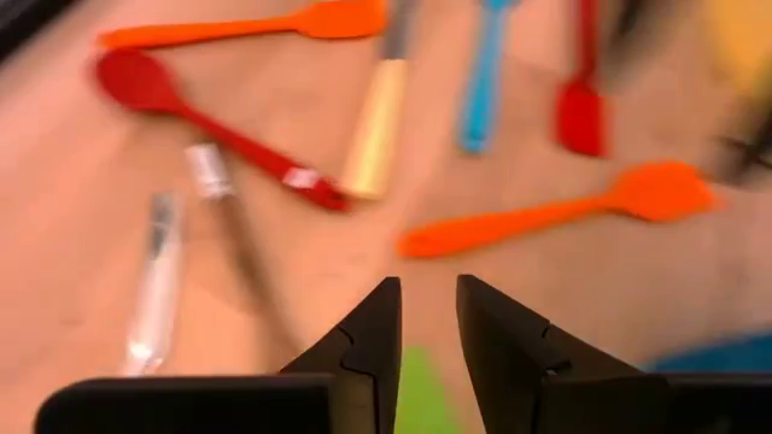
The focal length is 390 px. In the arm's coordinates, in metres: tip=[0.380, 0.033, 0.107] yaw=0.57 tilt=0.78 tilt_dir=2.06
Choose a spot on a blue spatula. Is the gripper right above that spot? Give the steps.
Blue spatula: pixel (483, 84)
Where the gripper would land: (393, 341)
Error right in the picture ≈ 0.065 m
Error up in the picture ≈ 0.176 m
Picture right, in the arm's axes = (cos(yaw), sin(yaw)) = (cos(0.57), sin(0.57)) = (0.842, 0.540)
Picture up, in the arm's axes = (-sin(yaw), cos(yaw)) = (-0.540, 0.842)
Move = error right · picture right + error up · picture up = 0.065 · (0.842, 0.540) + 0.176 · (-0.540, 0.842) = (-0.040, 0.183) m
New position = tip + move = (0.380, 0.033) + (-0.040, 0.183) = (0.340, 0.216) m
Distance to move = √((-0.040)² + 0.183²) = 0.187 m
Lined up (within 0.02 m)? 0.187 ≥ 0.02, so no
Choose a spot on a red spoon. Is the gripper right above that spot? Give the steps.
Red spoon: pixel (206, 121)
Where the gripper would land: (393, 341)
Error right in the picture ≈ -0.121 m
Error up in the picture ≈ 0.134 m
Picture right, in the arm's axes = (cos(yaw), sin(yaw)) = (cos(0.57), sin(0.57)) = (0.842, 0.540)
Picture up, in the arm's axes = (-sin(yaw), cos(yaw)) = (-0.540, 0.842)
Move = error right · picture right + error up · picture up = -0.121 · (0.842, 0.540) + 0.134 · (-0.540, 0.842) = (-0.174, 0.047) m
New position = tip + move = (0.380, 0.033) + (-0.174, 0.047) = (0.206, 0.080) m
Distance to move = √((-0.174)² + 0.047²) = 0.180 m
Lined up (within 0.02 m)? 0.180 ≥ 0.02, so no
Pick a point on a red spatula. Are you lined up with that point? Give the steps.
Red spatula: pixel (582, 110)
Where the gripper would land: (393, 341)
Error right in the picture ≈ 0.134 m
Error up in the picture ≈ 0.155 m
Picture right, in the arm's axes = (cos(yaw), sin(yaw)) = (cos(0.57), sin(0.57)) = (0.842, 0.540)
Picture up, in the arm's axes = (-sin(yaw), cos(yaw)) = (-0.540, 0.842)
Move = error right · picture right + error up · picture up = 0.134 · (0.842, 0.540) + 0.155 · (-0.540, 0.842) = (0.029, 0.203) m
New position = tip + move = (0.380, 0.033) + (0.029, 0.203) = (0.409, 0.236) m
Distance to move = √(0.029² + 0.203²) = 0.205 m
Lined up (within 0.02 m)? 0.205 ≥ 0.02, so no
